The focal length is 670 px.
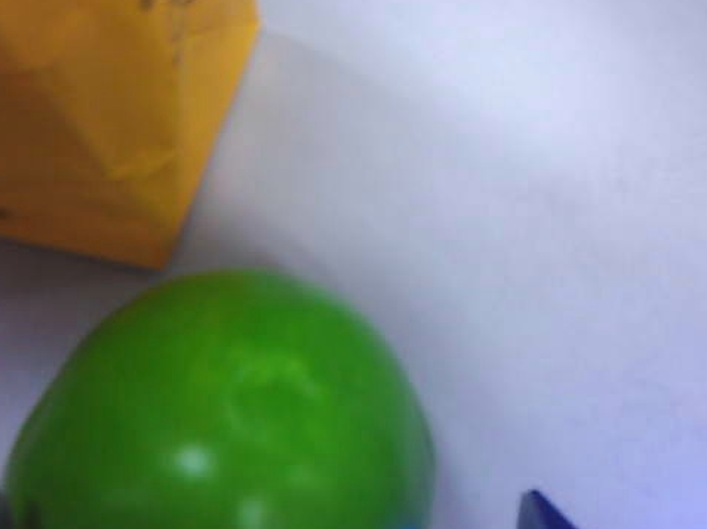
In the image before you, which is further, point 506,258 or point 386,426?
point 506,258

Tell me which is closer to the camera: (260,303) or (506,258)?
(260,303)

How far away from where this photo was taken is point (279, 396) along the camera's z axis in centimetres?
11.1

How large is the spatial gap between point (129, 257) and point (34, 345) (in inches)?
1.41

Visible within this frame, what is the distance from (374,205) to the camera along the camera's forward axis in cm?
20.6

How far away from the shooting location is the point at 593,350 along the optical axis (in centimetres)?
19.2

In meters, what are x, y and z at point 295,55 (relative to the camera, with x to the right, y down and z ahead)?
(-0.020, -0.071, 0.224)

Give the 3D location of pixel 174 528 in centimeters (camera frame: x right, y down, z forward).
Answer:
(-2.7, 3.9, 10.1)

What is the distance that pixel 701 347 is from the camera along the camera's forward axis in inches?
7.59

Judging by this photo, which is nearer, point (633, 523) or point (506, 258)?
point (633, 523)

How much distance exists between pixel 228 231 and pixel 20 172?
0.07m

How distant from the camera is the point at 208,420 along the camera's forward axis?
106mm

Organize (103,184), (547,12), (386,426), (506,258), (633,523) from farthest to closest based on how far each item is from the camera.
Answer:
(547,12) > (506,258) > (633,523) > (103,184) > (386,426)

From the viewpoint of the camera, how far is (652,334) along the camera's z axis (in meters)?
0.19

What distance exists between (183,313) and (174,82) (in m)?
0.06

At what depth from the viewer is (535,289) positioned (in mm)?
197

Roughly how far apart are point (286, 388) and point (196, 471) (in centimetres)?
1.9

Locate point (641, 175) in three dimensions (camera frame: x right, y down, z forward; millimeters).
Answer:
(89, -28, 211)

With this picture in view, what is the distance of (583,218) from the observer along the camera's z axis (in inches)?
8.09

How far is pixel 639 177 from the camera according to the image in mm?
211

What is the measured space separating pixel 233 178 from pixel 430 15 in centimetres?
9.1

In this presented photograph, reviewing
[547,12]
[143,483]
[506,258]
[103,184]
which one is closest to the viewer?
[143,483]

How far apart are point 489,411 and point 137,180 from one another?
0.360 ft
